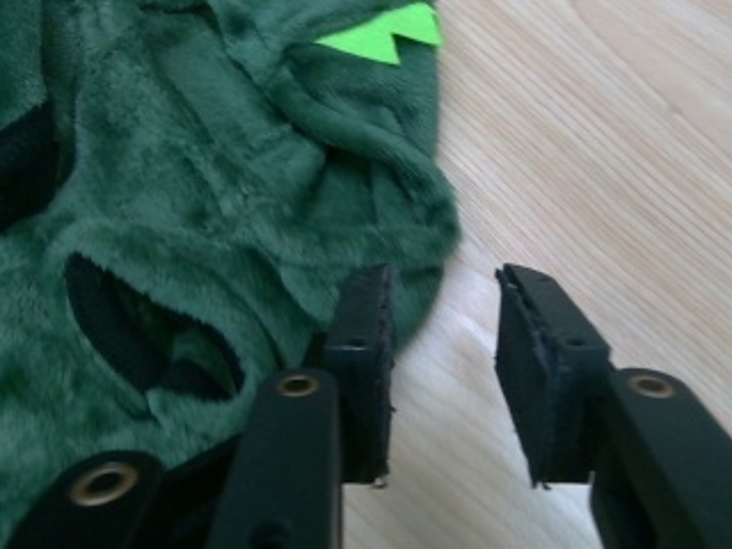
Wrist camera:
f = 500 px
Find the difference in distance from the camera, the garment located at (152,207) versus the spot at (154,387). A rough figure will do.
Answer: approximately 4 cm
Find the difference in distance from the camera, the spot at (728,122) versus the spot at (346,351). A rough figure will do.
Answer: approximately 8 cm
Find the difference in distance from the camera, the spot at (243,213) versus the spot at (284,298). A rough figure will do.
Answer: approximately 2 cm
